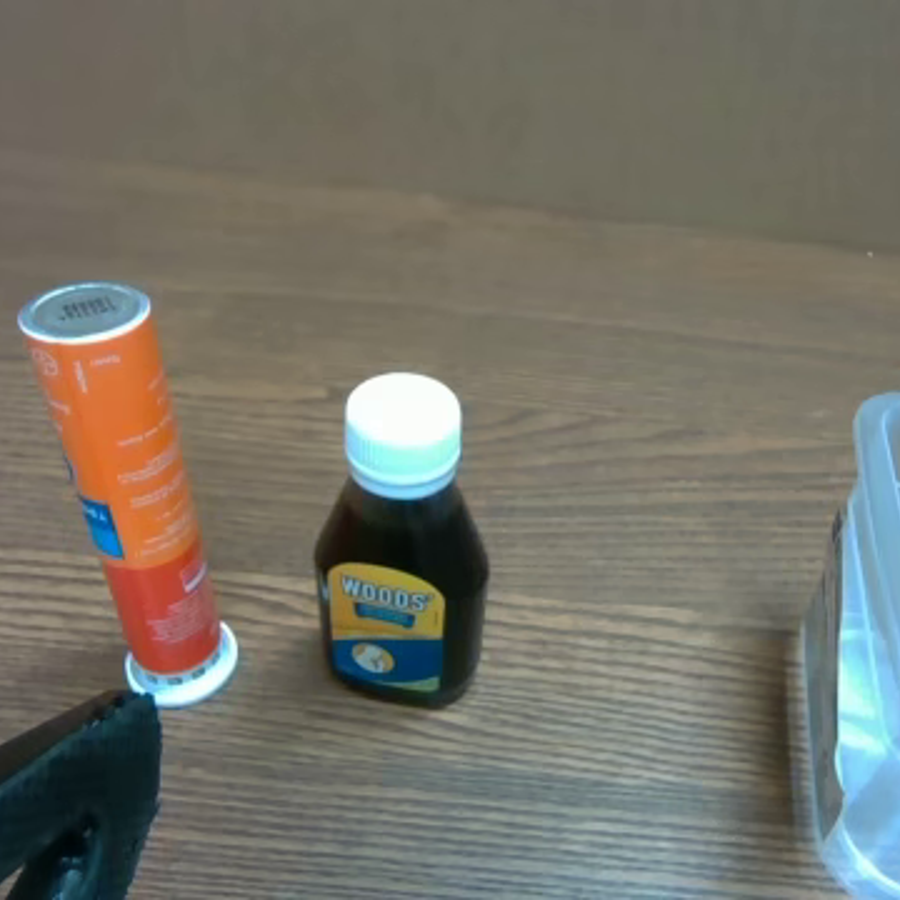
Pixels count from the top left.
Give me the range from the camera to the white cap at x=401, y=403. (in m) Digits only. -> 0.21
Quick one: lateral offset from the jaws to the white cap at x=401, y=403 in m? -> left 0.04
